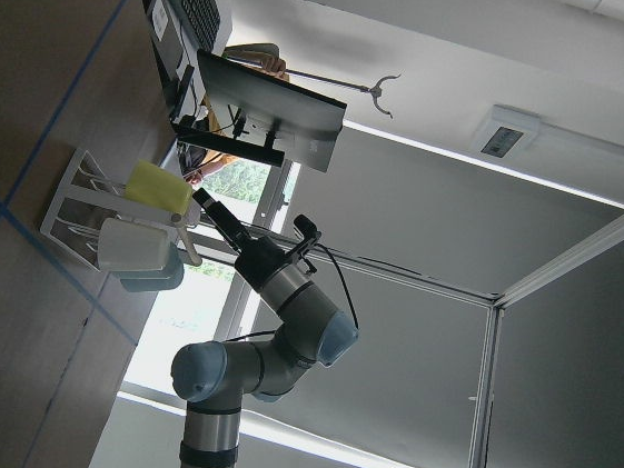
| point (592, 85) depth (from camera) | 231 centimetres |
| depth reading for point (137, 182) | 72 centimetres |
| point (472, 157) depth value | 300 centimetres |
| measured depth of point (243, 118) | 126 centimetres |
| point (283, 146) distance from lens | 136 centimetres |
